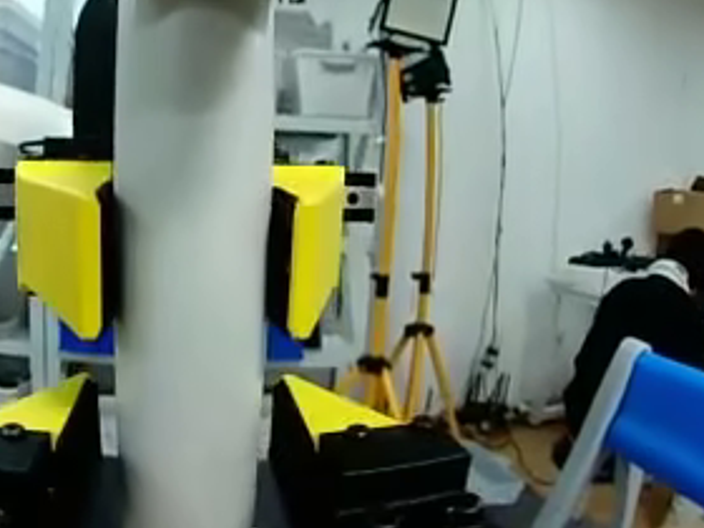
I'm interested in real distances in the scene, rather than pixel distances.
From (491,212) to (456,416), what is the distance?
1035mm

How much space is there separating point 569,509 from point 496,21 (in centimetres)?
269.9

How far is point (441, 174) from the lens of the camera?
2.522 meters

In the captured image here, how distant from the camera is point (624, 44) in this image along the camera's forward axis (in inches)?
112.74

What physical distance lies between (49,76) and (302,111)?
0.892 meters

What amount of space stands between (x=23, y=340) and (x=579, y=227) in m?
2.795

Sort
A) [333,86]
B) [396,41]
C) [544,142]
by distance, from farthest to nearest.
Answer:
[544,142]
[333,86]
[396,41]

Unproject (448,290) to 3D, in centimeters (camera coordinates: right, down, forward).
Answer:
(48.7, 13.6, 261.8)

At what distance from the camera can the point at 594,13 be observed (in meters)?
2.769

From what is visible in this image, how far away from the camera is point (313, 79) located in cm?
176.0

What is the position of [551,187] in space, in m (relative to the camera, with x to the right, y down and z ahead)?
(1.120, -0.371, 2.761)

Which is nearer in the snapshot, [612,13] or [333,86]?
[333,86]

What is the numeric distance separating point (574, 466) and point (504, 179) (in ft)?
8.041

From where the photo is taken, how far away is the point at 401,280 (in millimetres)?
2476

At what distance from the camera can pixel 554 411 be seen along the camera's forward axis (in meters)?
2.686

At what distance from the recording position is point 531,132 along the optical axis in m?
2.684

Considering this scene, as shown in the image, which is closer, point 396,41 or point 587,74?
point 396,41

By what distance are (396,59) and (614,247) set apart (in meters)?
2.025

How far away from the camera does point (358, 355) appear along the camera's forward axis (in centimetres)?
197.6

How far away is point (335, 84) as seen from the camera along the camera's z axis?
5.844 feet

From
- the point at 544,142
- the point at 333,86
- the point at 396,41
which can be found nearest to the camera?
the point at 396,41

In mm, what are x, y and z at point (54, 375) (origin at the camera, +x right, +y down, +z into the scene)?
(-1008, 425, 1620)
